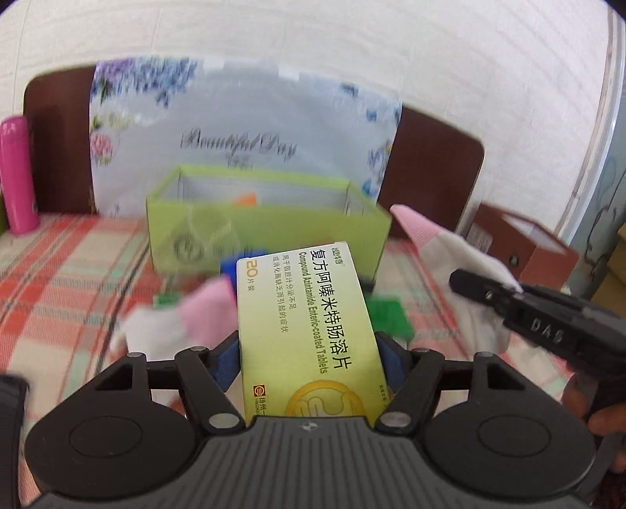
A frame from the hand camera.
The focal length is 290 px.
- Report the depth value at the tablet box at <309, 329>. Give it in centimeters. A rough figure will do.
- About 13 cm from the camera.
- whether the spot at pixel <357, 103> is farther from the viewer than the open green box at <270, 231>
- yes
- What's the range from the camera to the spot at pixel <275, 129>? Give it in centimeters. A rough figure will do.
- The depth is 39 cm.
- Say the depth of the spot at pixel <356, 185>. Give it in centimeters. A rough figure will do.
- Close to 47 cm.
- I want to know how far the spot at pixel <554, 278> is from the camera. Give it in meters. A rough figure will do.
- Maybe 0.49 m.
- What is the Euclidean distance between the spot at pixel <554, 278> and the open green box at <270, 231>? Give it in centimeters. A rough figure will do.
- Just about 63 cm.
